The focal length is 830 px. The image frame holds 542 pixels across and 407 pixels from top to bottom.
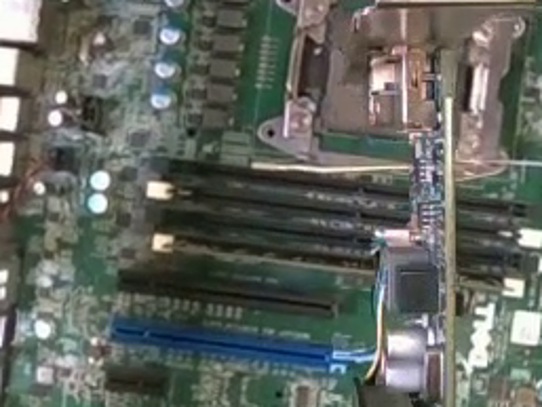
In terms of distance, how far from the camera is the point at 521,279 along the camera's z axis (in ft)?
1.036

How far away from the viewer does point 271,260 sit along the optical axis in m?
0.340

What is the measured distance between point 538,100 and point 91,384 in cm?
21.8

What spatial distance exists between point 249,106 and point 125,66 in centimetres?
5.4

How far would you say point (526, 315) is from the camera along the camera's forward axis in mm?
332

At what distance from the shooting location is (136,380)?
34.3 centimetres

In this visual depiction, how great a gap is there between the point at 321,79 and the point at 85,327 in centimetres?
14.1

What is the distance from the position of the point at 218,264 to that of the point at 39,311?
0.077 meters

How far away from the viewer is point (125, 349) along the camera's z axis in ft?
1.142

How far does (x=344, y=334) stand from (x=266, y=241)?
0.162 feet

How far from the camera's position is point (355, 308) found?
0.338 m

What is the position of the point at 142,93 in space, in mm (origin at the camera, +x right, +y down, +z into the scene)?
(-52, -45, 346)

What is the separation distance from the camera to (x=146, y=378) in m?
0.343

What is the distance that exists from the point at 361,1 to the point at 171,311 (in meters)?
0.148

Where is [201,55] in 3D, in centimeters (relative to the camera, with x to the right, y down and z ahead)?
(-2.8, -6.0, 34.3)

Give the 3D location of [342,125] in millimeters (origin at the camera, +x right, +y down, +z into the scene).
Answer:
(29, -32, 335)

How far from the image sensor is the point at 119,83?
0.347m

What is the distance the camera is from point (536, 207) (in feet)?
1.082
